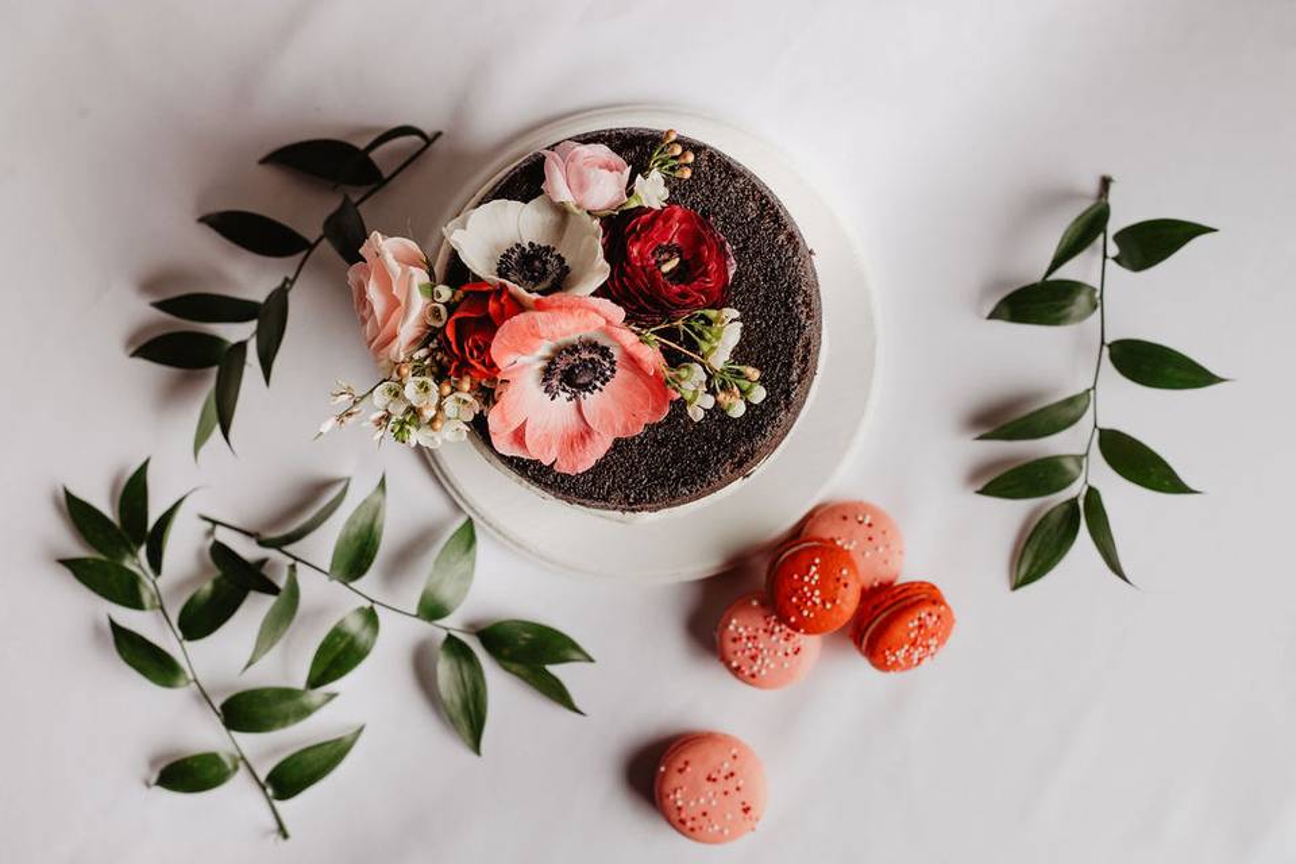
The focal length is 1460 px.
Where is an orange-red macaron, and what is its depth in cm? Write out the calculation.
Pixel: (902, 625)
Edge pixels: (855, 645), (948, 605)
Size in pixels = √((948 - 855)² + (645 - 605)²) = 101 px
True size ≈ 4.6 cm
Distance = focal length · true size / size in pixels = 1460 · 4.6 / 101 = 66.5 cm
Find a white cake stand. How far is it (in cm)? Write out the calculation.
Pixel: (744, 498)
Edge pixels: (602, 575), (805, 182)
Size in pixels = √((805 - 602)² + (575 - 182)²) = 442 px
True size ≈ 19.7 cm
Distance = focal length · true size / size in pixels = 1460 · 19.7 / 442 = 65.1 cm
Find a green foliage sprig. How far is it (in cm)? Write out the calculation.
Pixel: (1083, 404)
Edge pixels: (1046, 574), (1107, 177)
Size in pixels = √((1107 - 1046)² + (574 - 177)²) = 402 px
True size ≈ 18.3 cm
Distance = focal length · true size / size in pixels = 1460 · 18.3 / 402 = 66.5 cm
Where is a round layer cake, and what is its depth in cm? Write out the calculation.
Pixel: (762, 344)
Edge pixels: (664, 509), (729, 158)
Size in pixels = √((729 - 664)² + (509 - 158)²) = 357 px
True size ≈ 14.5 cm
Distance = focal length · true size / size in pixels = 1460 · 14.5 / 357 = 59.3 cm
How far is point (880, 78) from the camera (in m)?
0.665
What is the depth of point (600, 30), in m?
0.666
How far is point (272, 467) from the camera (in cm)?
67.8
